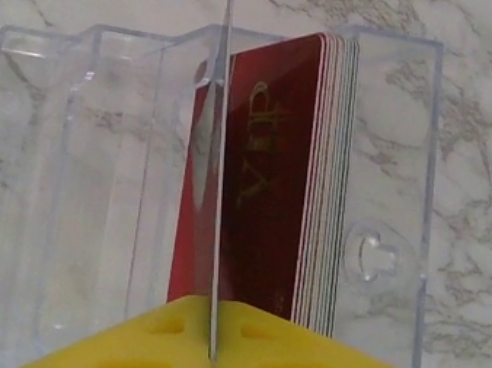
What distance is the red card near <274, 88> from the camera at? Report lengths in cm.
12.6
